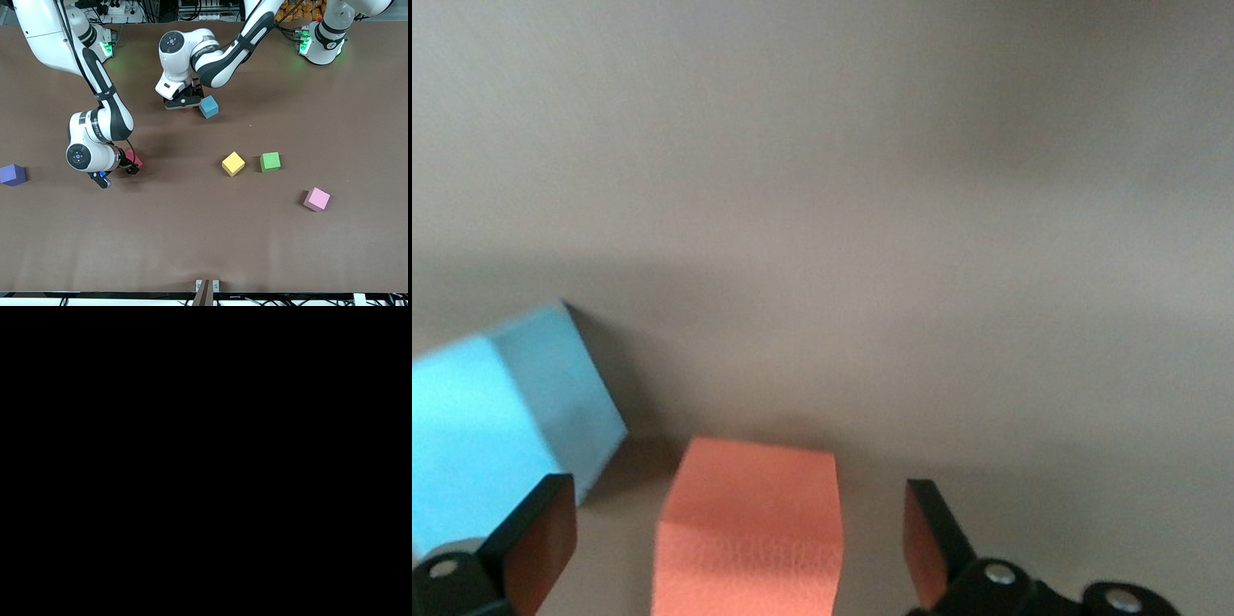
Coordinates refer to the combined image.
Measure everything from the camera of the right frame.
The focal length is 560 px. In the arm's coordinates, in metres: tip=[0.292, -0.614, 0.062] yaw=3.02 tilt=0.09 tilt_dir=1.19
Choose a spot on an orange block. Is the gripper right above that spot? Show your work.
Orange block: pixel (750, 534)
Spot straight below the gripper: (754, 419)
Offset right in the picture ≈ 0.001 m
Offset up in the picture ≈ -0.012 m
Picture right, in the arm's axes = (cos(yaw), sin(yaw)) = (cos(3.02), sin(3.02)) = (-0.993, 0.121)
Picture up, in the arm's axes = (-sin(yaw), cos(yaw)) = (-0.121, -0.993)
Move = offset right × picture right + offset up × picture up = 0.001 × (-0.993, 0.121) + (-0.012) × (-0.121, -0.993) = (0.000, 0.012) m
Goal = tip + move = (0.292, -0.614) + (0.000, 0.012) = (0.292, -0.602) m
Distance to move = √(0.000² + 0.012²) = 0.012 m
Lined up (within 0.02 m)? 0.012 < 0.02, so yes
